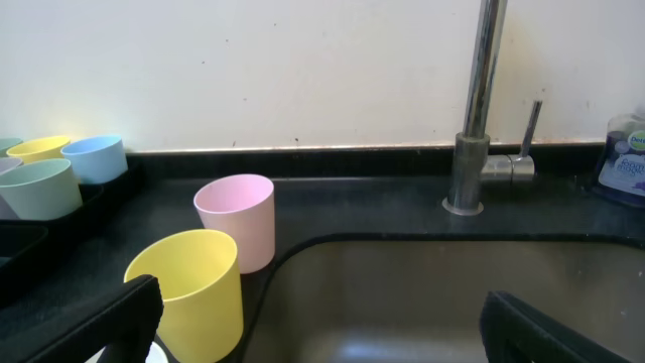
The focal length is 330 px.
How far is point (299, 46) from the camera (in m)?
0.44
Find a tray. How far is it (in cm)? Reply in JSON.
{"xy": [38, 242], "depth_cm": 34.2}
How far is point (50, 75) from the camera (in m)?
0.49
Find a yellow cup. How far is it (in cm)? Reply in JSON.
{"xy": [188, 260], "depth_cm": 27.2}
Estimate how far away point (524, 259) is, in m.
0.38
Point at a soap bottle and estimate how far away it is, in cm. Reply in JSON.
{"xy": [619, 176], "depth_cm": 40.3}
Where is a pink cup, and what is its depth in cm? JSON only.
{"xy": [234, 201], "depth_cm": 33.9}
